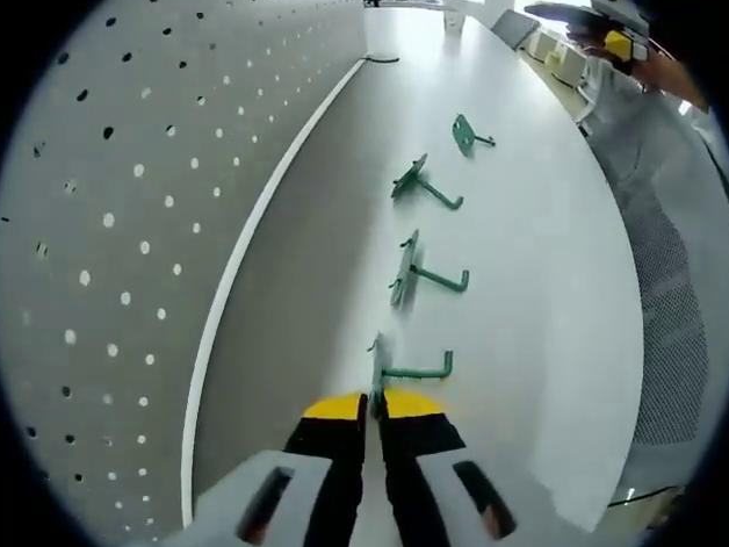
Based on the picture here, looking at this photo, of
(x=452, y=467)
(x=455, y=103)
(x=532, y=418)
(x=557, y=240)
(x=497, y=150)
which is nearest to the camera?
(x=452, y=467)

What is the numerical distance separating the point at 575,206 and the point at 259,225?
276 millimetres

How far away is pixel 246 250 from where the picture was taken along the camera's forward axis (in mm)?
165

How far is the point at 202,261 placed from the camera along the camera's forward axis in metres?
0.125

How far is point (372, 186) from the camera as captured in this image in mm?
176

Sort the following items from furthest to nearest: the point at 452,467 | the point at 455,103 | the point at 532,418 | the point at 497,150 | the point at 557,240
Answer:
the point at 455,103 → the point at 497,150 → the point at 557,240 → the point at 532,418 → the point at 452,467

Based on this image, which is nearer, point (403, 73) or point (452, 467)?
point (452, 467)

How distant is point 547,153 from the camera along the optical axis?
18.6 centimetres

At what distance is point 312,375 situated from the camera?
0.128 metres

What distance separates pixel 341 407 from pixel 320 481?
4.2 centimetres

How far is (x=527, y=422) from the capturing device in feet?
0.340

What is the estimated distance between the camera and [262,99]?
0.438 ft

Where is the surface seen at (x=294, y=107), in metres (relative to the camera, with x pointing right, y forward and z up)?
(-0.063, 0.175, 0.147)

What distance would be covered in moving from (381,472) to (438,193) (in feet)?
0.600

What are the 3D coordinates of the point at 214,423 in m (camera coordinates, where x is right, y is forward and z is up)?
(-0.100, 0.117, -0.098)

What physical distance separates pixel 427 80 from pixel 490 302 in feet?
1.013

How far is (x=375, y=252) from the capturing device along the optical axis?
0.507ft

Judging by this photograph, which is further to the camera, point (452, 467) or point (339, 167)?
point (339, 167)

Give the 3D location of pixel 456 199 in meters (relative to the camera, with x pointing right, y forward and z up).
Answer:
(0.068, 0.166, 0.055)

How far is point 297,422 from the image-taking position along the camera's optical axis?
0.388 ft

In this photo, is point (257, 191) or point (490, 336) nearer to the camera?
point (490, 336)

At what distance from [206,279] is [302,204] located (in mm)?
88

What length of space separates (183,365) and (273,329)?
0.216 feet
